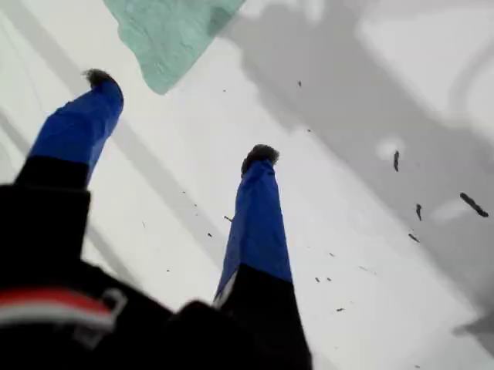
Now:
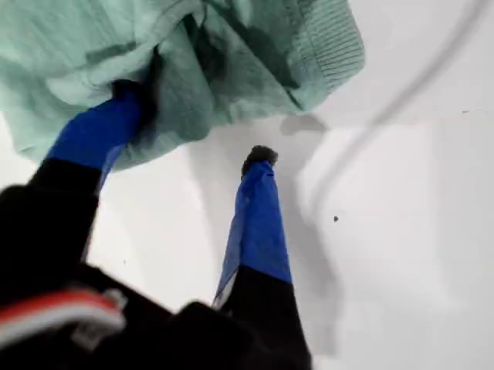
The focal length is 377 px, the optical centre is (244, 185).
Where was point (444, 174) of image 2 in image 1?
out of view
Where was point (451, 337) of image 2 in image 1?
out of view
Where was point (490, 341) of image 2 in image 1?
out of view
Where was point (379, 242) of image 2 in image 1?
out of view
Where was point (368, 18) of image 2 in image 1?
out of view
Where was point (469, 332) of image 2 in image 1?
out of view
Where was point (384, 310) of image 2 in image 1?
out of view
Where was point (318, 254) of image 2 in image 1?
out of view
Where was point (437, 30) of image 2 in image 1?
out of view
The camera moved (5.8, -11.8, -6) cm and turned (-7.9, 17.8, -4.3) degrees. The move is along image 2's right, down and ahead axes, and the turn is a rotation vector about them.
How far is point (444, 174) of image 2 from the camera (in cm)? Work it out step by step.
Match in image 1: out of view, so can't triangulate
Estimated depth ≈ 15.5 cm
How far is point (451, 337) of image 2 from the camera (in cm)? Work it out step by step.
Match in image 1: out of view, so can't triangulate
Estimated depth ≈ 20.4 cm
